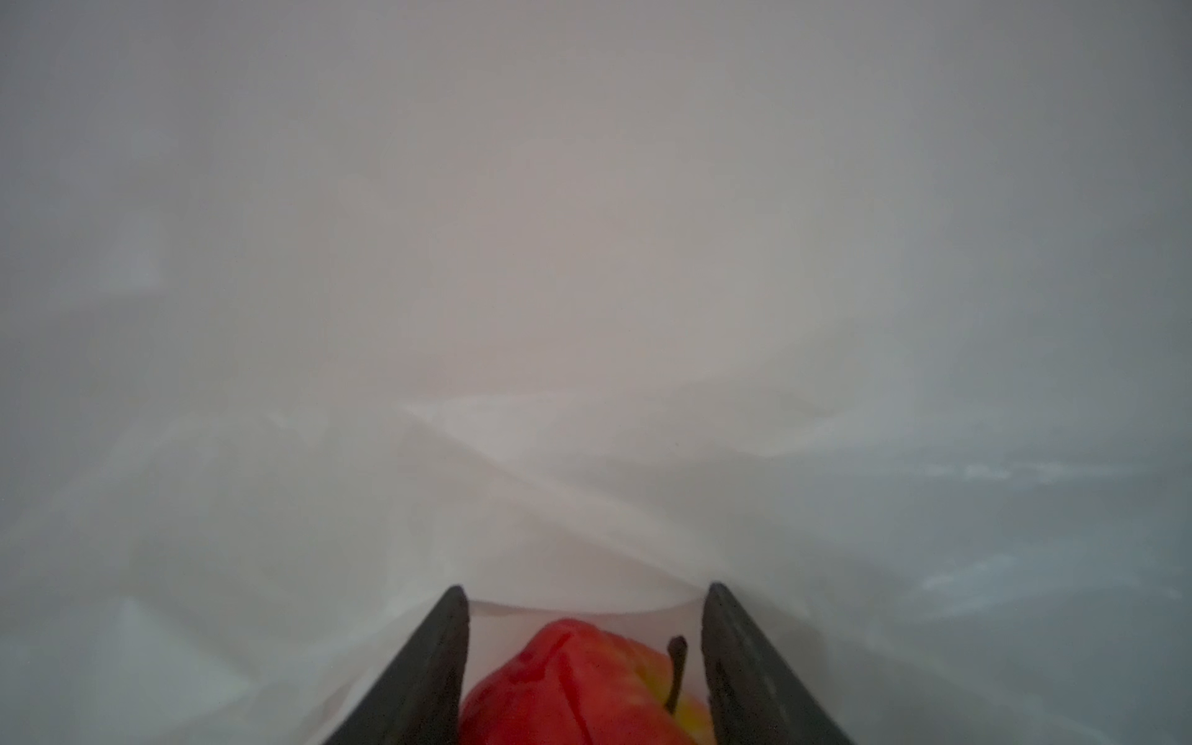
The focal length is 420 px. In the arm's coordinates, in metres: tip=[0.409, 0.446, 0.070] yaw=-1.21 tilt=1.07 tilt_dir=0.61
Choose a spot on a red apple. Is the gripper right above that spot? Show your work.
Red apple: pixel (567, 683)
Spot straight below the gripper: (593, 608)
Offset right in the picture ≈ 0.000 m
Offset up in the picture ≈ -0.013 m
Picture right, in the arm's axes = (cos(yaw), sin(yaw)) = (cos(-1.21), sin(-1.21)) = (0.353, -0.936)
Picture up, in the arm's axes = (-sin(yaw), cos(yaw)) = (0.936, 0.353)
Move = offset right × picture right + offset up × picture up = 0.000 × (0.353, -0.936) + (-0.013) × (0.936, 0.353) = (-0.012, -0.005) m
Target = tip + move = (0.409, 0.446) + (-0.012, -0.005) = (0.397, 0.441) m
Length of the move = √((-0.012)² + (-0.005)²) = 0.013 m
Lined up (within 0.02 m)? 0.013 < 0.02, so yes
